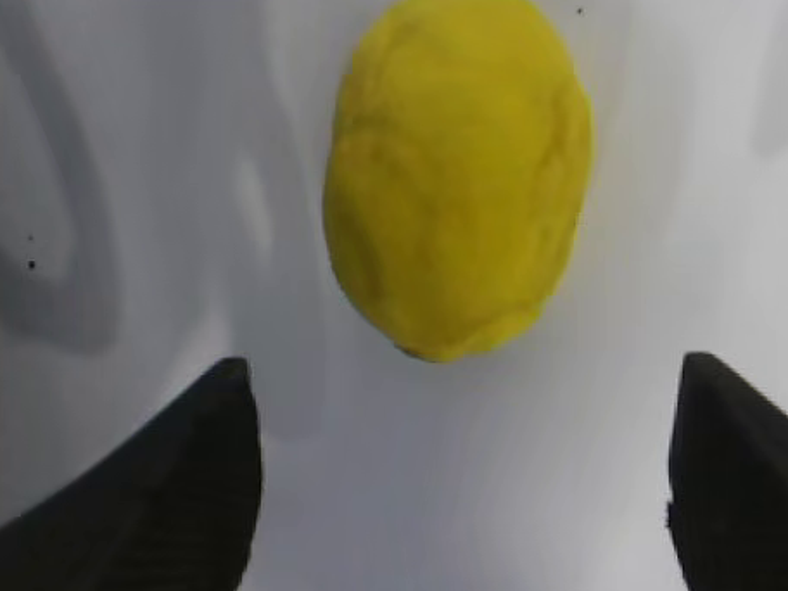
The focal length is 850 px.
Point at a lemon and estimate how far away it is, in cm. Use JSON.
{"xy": [458, 171], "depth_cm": 14.0}
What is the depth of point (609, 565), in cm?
19.3
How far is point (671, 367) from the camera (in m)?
0.181
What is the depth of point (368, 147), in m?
0.143
